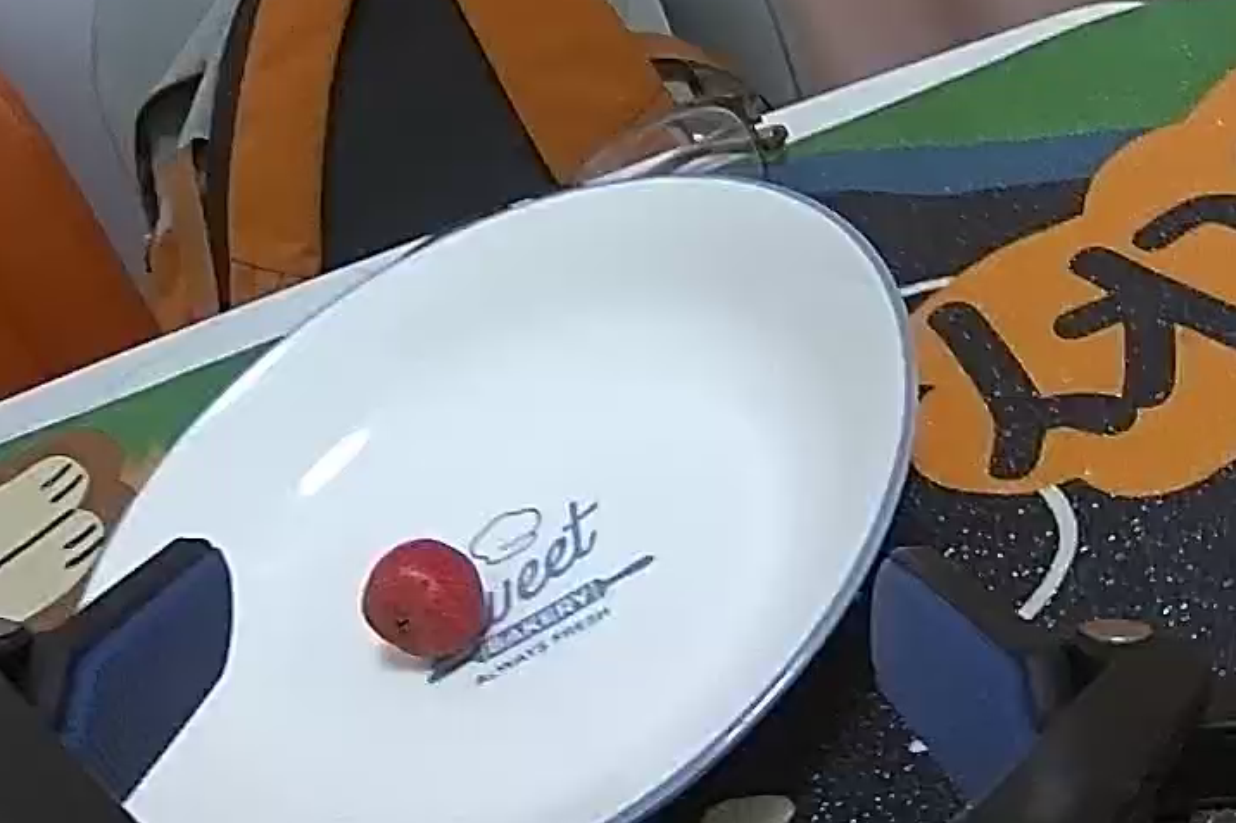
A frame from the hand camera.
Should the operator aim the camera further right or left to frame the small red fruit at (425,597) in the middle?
left
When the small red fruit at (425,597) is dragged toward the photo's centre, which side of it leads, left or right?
right
